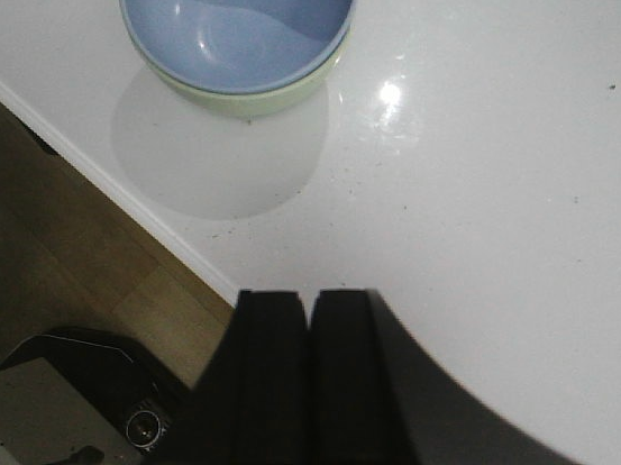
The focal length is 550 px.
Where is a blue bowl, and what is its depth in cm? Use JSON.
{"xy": [236, 9], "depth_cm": 37.5}
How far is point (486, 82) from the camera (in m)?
0.38
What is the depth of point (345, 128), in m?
0.36
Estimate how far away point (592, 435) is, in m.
0.29
